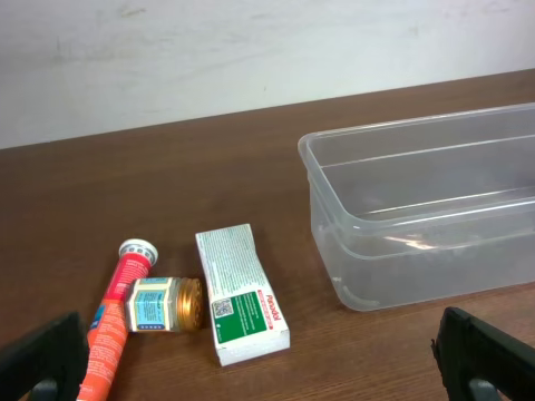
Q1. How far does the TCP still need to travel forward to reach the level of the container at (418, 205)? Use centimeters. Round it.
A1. 27 cm

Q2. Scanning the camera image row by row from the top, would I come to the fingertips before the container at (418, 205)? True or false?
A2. False

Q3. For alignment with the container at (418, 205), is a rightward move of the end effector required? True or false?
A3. True

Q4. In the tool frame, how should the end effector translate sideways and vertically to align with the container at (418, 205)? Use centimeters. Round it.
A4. 16 cm right, 10 cm down

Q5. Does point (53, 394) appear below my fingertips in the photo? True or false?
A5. True

